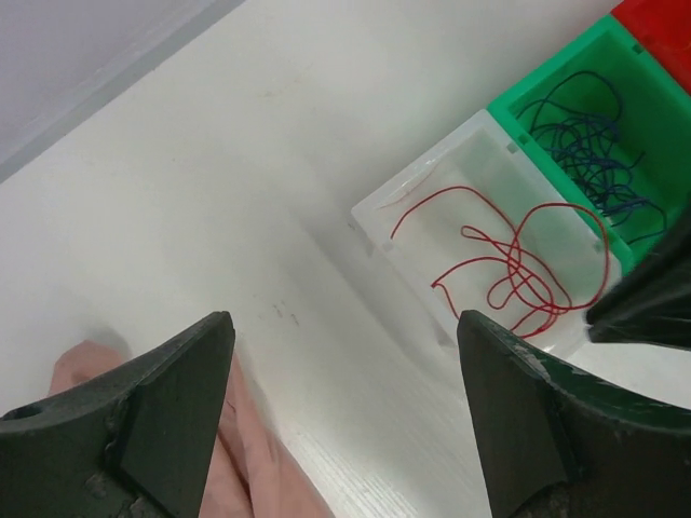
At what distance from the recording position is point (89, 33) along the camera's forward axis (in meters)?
0.374

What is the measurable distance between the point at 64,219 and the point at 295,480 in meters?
0.287

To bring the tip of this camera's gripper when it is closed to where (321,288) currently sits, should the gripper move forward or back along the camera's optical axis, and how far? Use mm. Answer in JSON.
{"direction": "forward", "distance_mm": 235}

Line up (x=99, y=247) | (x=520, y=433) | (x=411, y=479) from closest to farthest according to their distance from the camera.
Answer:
(x=520, y=433)
(x=411, y=479)
(x=99, y=247)

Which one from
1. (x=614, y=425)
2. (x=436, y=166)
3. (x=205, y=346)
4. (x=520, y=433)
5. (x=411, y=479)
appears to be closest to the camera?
(x=614, y=425)

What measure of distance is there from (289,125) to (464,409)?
27.8 cm

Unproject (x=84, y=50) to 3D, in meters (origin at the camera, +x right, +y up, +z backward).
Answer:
(-0.214, 0.171, -0.382)

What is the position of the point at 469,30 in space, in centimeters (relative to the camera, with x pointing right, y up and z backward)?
(11.2, 20.7, -41.9)

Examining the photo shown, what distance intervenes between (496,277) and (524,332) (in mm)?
49

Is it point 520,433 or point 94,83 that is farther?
point 94,83

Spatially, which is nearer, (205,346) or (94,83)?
(205,346)

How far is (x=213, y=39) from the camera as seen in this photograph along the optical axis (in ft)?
1.384

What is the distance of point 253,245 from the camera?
390mm

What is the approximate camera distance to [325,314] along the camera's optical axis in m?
0.380

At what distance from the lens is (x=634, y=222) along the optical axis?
385 mm

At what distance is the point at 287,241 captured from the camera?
39.0 centimetres

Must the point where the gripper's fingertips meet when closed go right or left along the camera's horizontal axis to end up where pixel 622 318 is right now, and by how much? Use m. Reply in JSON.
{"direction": "right", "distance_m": 0.149}

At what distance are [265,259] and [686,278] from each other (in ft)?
0.935

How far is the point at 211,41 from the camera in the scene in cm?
42.1

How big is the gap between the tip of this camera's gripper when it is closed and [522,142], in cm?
23.2

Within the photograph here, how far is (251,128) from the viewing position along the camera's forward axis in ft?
1.335

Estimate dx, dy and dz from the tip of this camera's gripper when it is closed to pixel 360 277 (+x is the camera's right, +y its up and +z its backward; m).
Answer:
(0.012, 0.004, -0.235)

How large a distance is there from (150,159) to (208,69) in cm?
9.6

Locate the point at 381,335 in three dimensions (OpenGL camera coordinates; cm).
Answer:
(2.9, -6.2, -37.7)

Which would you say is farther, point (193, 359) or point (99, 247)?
point (99, 247)

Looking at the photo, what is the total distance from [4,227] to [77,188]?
68 mm

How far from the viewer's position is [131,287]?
0.385 metres
